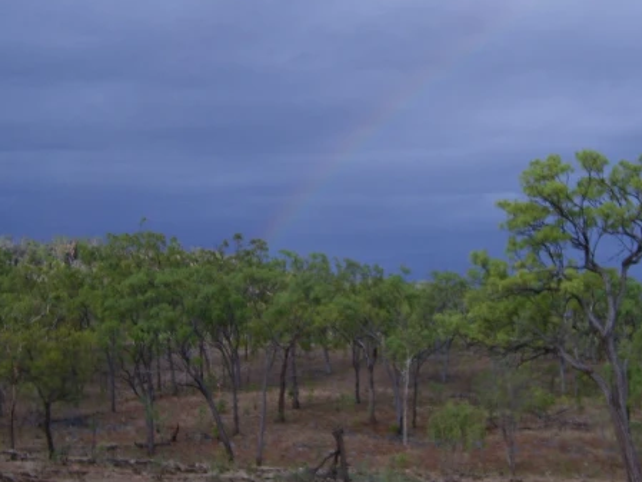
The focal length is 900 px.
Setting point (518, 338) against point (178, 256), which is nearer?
point (518, 338)

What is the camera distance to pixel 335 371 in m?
78.6

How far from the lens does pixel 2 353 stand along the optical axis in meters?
41.4

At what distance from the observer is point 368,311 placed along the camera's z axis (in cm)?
5189

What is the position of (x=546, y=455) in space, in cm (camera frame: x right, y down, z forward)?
(1256, 1190, 4981)

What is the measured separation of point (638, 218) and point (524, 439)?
30.0 metres

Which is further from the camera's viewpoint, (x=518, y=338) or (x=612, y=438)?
(x=612, y=438)

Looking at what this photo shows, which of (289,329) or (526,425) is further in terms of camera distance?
(526,425)

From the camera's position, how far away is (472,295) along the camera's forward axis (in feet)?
91.2

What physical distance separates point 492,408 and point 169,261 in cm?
1991

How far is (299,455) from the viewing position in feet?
156

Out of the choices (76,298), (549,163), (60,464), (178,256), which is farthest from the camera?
(178,256)

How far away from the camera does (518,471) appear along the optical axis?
4674cm

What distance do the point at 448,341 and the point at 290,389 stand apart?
14085 millimetres

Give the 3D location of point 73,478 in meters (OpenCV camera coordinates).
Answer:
(-8.28, 7.95, 31.03)

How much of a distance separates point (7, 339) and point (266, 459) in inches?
568

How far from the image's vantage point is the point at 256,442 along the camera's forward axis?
50.1m

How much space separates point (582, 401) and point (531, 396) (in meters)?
16.9

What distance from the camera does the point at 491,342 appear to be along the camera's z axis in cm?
2771

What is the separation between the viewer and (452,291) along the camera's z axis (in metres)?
59.8

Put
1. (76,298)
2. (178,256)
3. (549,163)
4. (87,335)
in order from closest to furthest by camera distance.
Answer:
(549,163)
(87,335)
(76,298)
(178,256)

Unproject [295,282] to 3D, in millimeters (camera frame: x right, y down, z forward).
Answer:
(-1380, 2245, 49137)

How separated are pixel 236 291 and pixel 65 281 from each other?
14.9 m
